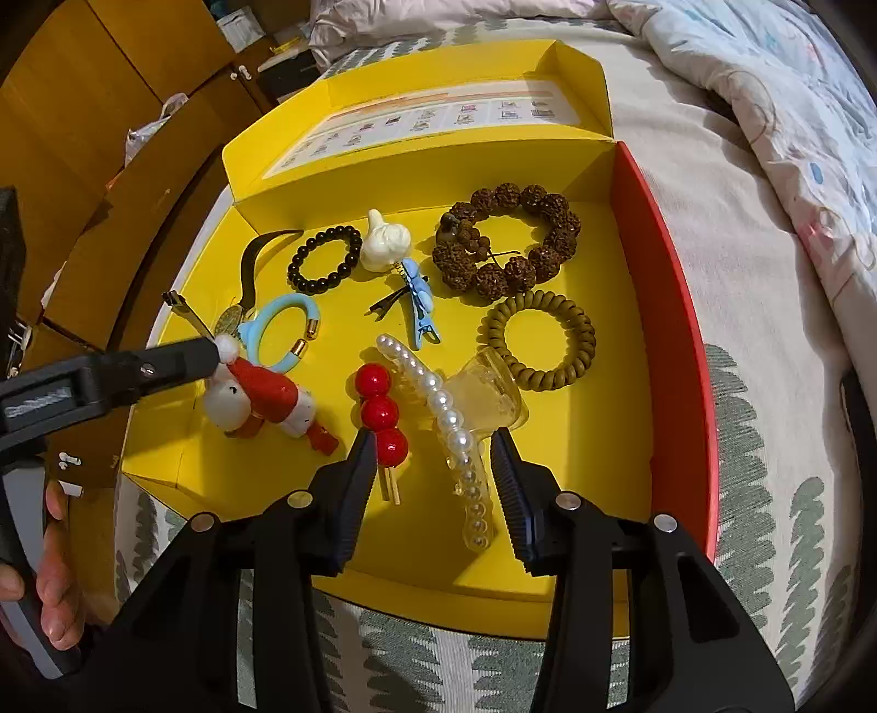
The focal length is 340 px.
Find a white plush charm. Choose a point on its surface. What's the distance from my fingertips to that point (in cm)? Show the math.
Where the fingertips would meet: pixel (436, 446), depth ≈ 12.9 cm
White plush charm: pixel (388, 241), depth ≈ 19.6 cm
Forward = object depth - fingertip depth = 19.6 - 12.9 = 6.7 cm
Right of the fingertips ≈ -2.8 cm
Down from the fingertips ≈ -10.3 cm
Distance = √(forward² + right² + down²) = √(6.7² + (-2.8)² + (-10.3)²) = 12.6 cm
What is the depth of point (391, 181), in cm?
23.1
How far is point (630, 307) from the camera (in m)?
0.167
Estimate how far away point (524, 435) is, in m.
0.153
